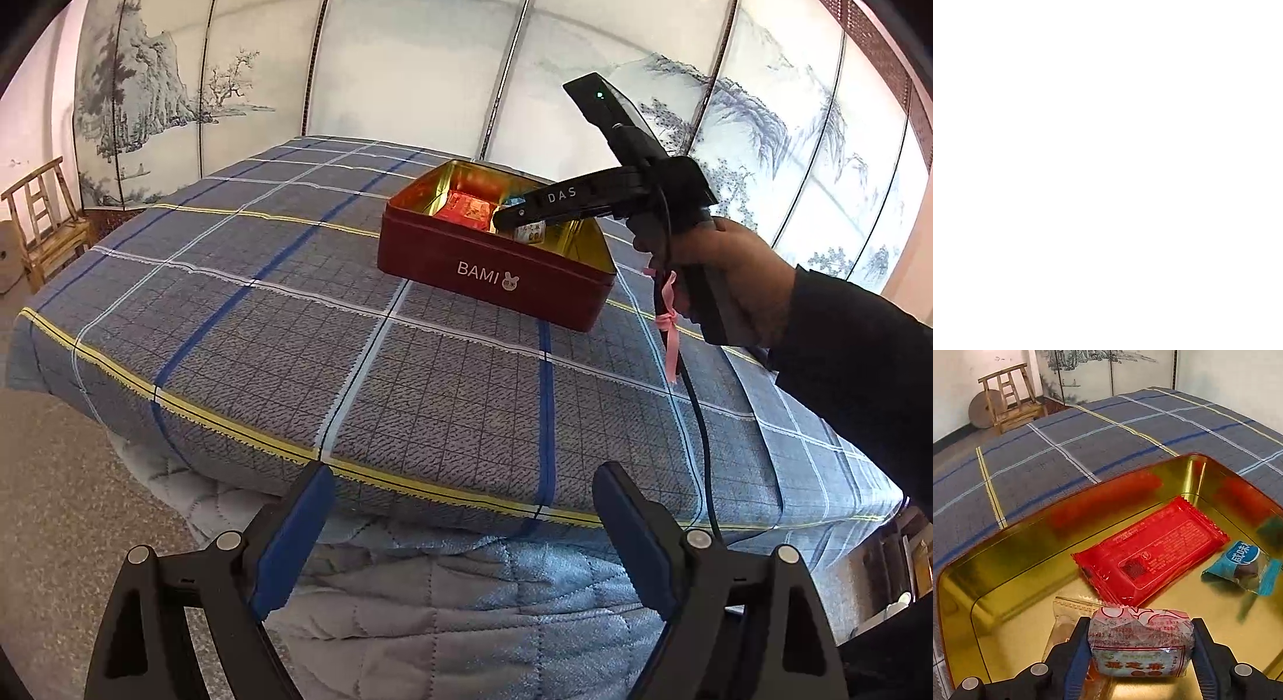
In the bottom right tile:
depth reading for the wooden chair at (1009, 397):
173 centimetres.
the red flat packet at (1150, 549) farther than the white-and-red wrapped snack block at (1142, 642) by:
8 centimetres.
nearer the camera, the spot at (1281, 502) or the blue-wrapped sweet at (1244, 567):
The blue-wrapped sweet at (1244, 567).
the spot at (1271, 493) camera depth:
23 centimetres.
